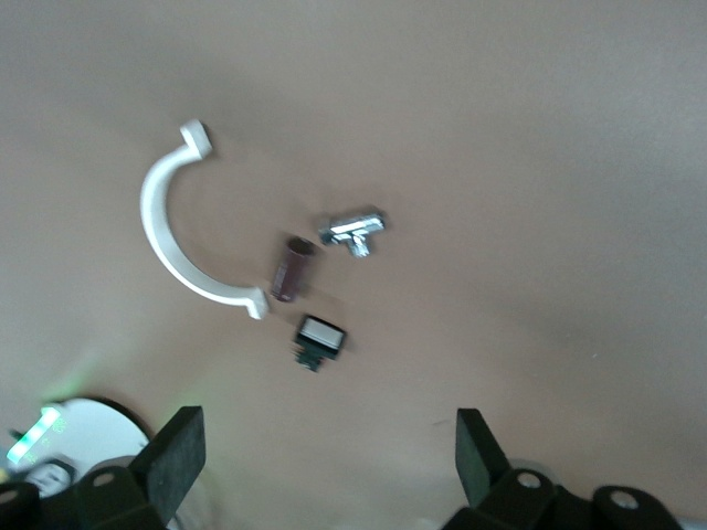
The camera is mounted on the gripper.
Please identify whether the black switch or the white curved clip is farther from the gripper's fingertips.
white curved clip
If the goal is to move the gripper away from the brown cylinder, is the correct sideways direction left or right?
right
If the goal is to close the gap to the brown cylinder, should the gripper travel up or down in the image?
up
